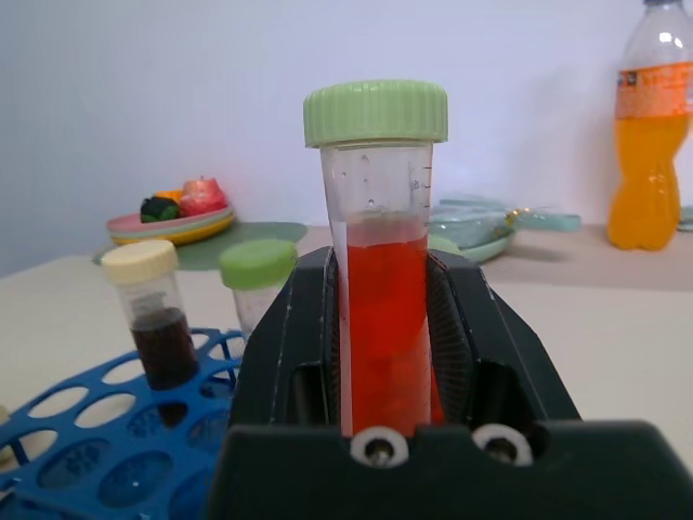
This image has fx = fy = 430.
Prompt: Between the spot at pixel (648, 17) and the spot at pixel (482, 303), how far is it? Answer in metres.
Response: That's roughly 0.470 m.

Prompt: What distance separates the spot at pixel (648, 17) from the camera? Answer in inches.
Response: I'd estimate 15.5 in.

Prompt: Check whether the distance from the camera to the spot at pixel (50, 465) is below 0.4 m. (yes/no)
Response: yes

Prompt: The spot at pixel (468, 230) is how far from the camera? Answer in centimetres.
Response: The depth is 44.5 cm.

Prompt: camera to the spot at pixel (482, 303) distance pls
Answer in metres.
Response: Depth: 0.077 m.

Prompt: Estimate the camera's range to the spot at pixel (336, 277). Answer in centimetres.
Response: 10.1 cm, roughly.

